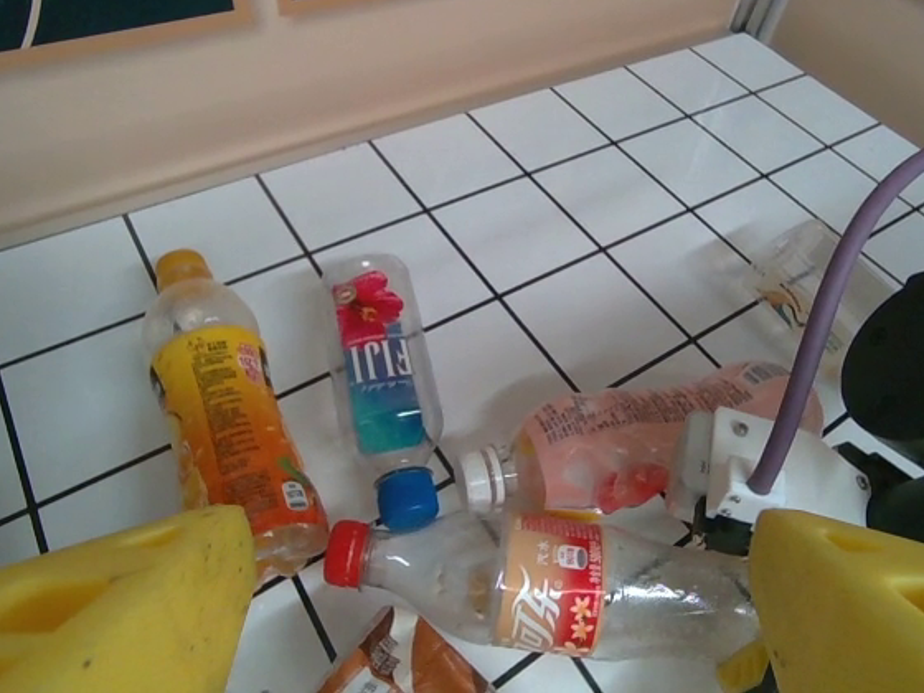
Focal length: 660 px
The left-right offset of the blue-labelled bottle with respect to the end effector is 6.4 centimeters left.
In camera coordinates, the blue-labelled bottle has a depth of 35.7 centimeters.
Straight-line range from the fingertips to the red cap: 24.4 centimeters.
